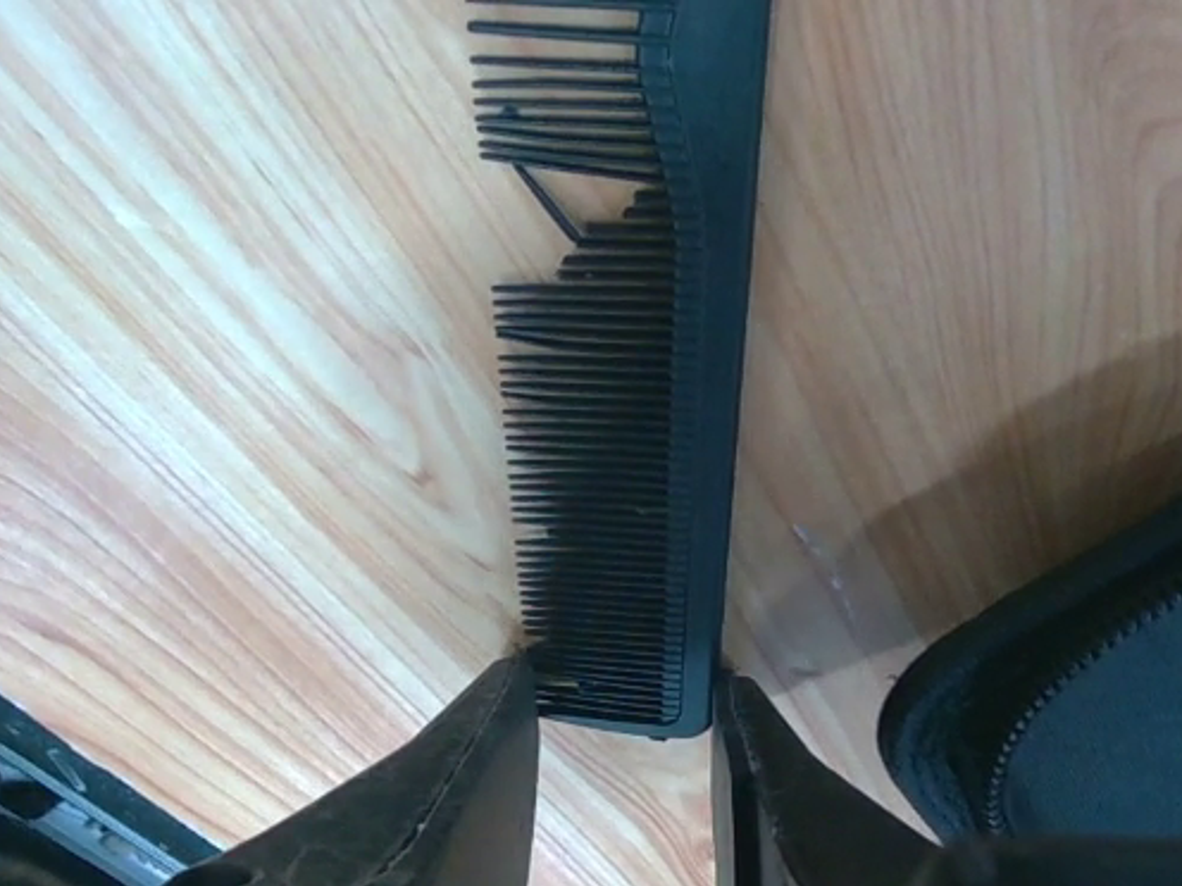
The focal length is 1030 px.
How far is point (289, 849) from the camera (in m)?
0.081
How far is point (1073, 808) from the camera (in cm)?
13.6
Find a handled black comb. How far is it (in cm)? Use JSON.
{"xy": [627, 105], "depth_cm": 9.9}
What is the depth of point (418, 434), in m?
0.124
